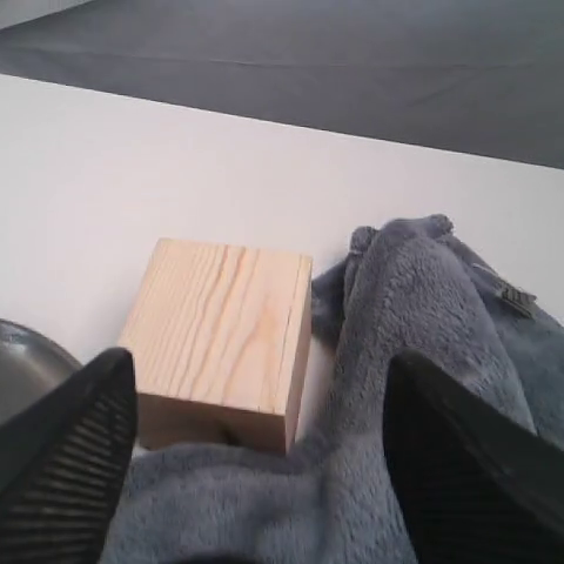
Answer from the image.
Distance from the fingertips to the cube at (221, 336): 13 cm.
Along the tool axis, the towel at (421, 308) sits beyond the tool tip by 15 cm.
The lateral correction needed for the towel at (421, 308) is to the right.
